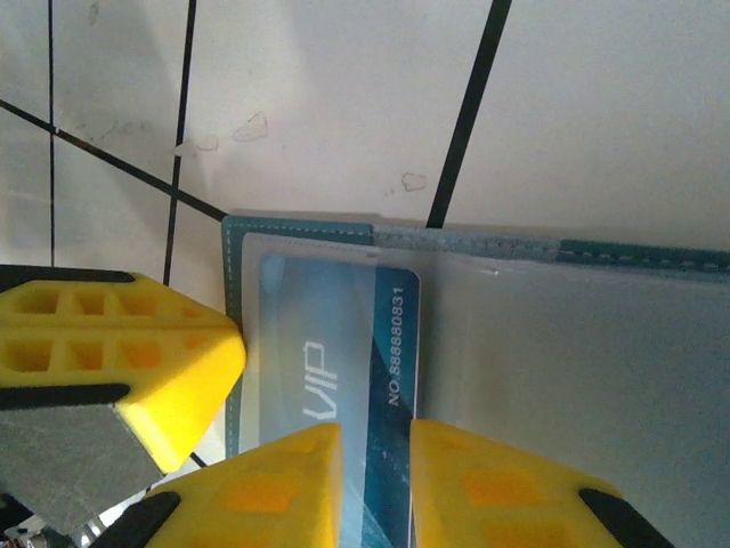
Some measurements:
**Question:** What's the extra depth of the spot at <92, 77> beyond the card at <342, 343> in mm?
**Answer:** 65 mm

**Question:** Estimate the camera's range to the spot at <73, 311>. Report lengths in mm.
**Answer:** 122 mm

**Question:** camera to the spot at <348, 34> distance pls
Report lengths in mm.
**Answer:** 107 mm

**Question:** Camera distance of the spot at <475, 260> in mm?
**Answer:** 97 mm

